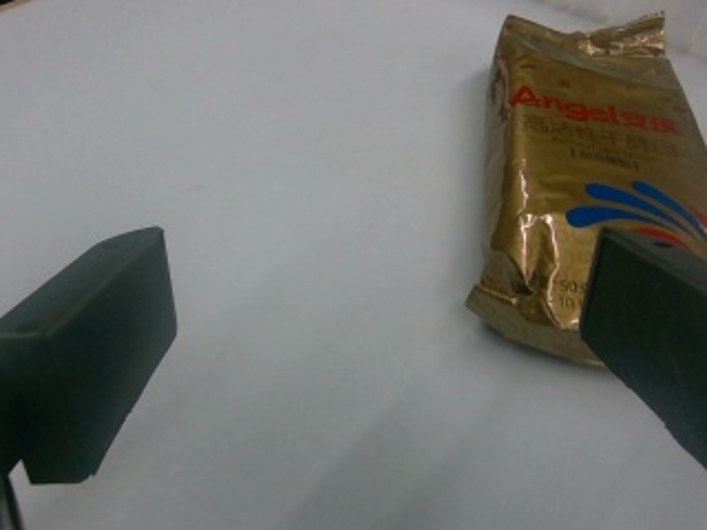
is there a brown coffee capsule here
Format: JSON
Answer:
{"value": false}
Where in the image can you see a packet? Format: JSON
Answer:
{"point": [593, 188]}
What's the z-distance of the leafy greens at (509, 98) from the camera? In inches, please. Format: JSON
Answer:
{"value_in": null}
